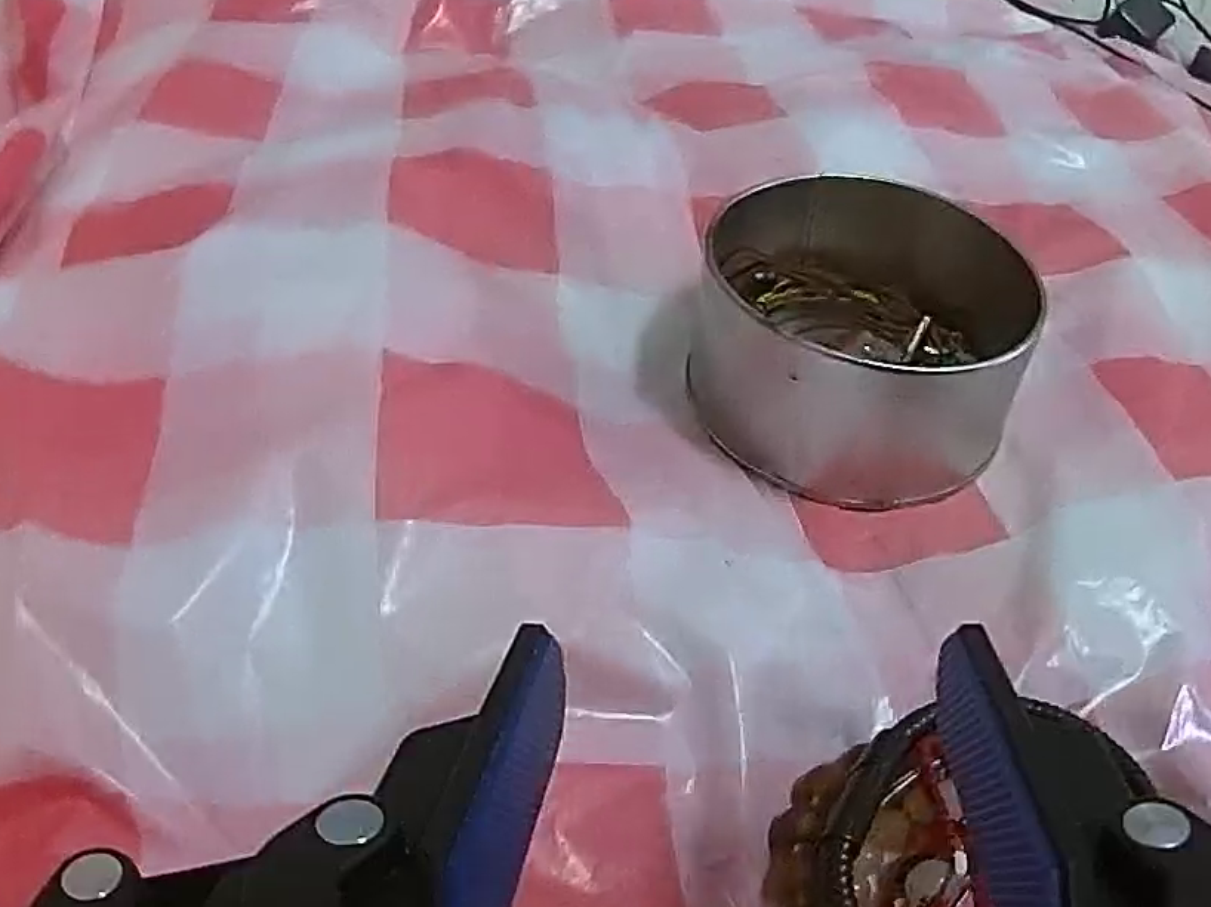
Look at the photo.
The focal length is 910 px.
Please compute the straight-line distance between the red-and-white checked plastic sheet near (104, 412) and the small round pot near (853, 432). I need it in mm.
188
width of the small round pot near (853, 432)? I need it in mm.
88
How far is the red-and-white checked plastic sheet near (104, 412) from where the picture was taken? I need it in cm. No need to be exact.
18
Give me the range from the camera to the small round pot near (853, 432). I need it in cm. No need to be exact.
23
